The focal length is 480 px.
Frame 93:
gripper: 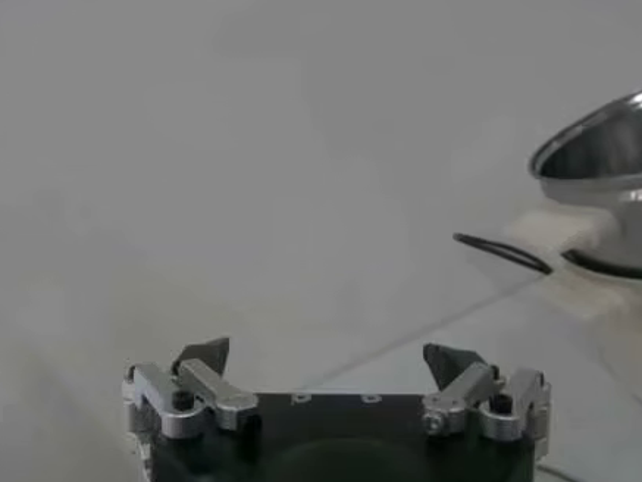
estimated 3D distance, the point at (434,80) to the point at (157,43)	35.0 centimetres
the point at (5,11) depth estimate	56.4 centimetres
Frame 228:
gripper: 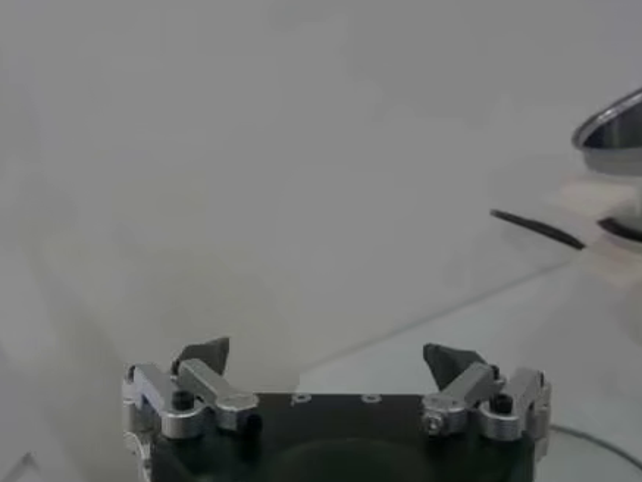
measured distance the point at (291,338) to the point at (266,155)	27.5 centimetres
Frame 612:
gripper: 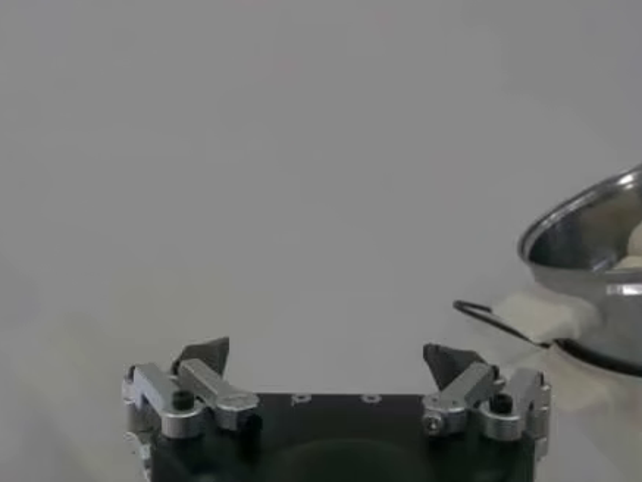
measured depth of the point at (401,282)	66.0 centimetres
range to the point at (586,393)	35.0 centimetres
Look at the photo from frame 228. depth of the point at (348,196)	67.1 centimetres
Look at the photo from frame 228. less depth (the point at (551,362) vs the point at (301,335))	the point at (551,362)
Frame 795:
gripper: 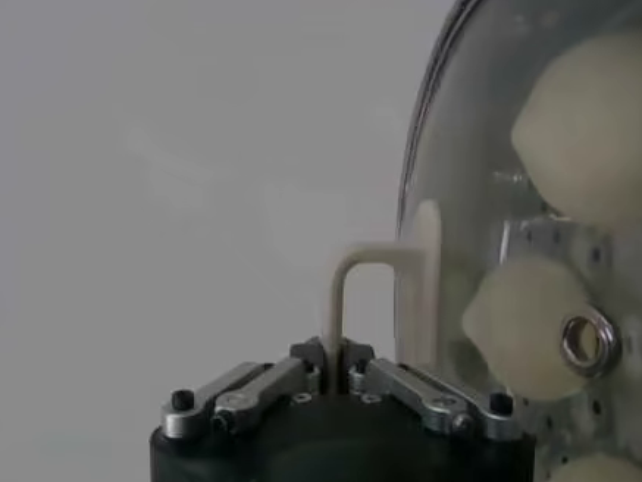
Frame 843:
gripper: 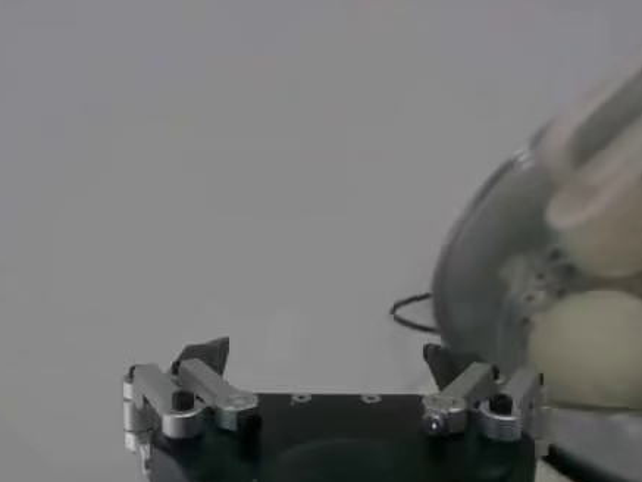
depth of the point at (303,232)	54.1 centimetres
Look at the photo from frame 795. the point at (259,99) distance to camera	45.9 centimetres
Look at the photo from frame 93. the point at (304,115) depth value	61.8 centimetres
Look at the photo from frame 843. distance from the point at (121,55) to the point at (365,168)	27.2 centimetres
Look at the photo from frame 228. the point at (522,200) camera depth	67.7 centimetres
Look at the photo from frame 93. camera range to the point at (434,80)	61.9 centimetres
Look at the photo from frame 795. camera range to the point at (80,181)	44.2 centimetres
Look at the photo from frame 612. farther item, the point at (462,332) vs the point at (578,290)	the point at (462,332)
